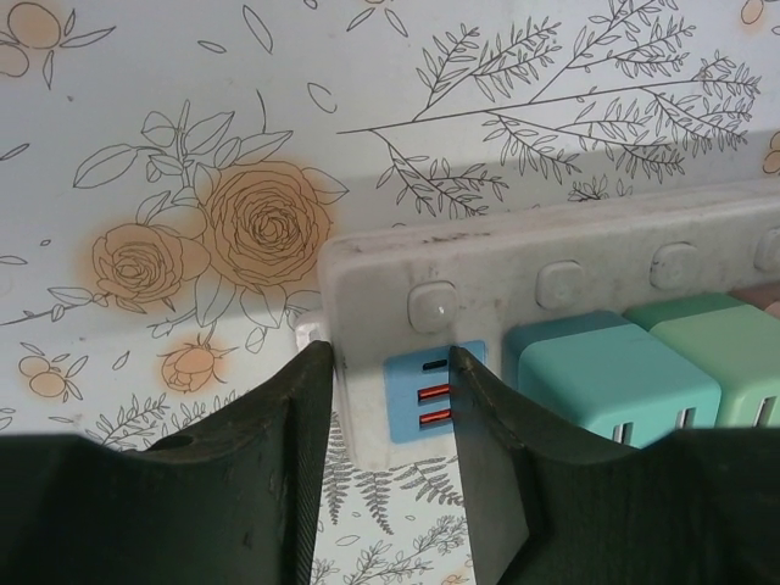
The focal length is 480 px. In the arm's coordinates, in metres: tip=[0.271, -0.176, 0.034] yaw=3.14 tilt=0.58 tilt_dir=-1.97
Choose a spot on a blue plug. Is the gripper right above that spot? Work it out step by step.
Blue plug: at (422, 390)
Where the gripper would land: (389, 353)
Gap right in the image: about 0.010 m
Gap up in the image: about -0.014 m
Image right, in the arm's axes = (cos(yaw), sin(yaw)) = (cos(3.14), sin(3.14)) = (-1.000, 0.002)
Image up, in the arm's axes = (-sin(yaw), cos(yaw)) = (-0.002, -1.000)
Move = gap right * image right + gap up * image up = 0.010 * (-1.000, 0.002) + (-0.014) * (-0.002, -1.000) = (-0.010, 0.014) m
Goal = tip + move = (0.271, -0.176) + (-0.010, 0.014) = (0.261, -0.162) m
Length of the move = sqrt((-0.010)^2 + 0.014^2) = 0.017 m
Lined up (within 0.02 m)? 0.017 < 0.02, so yes
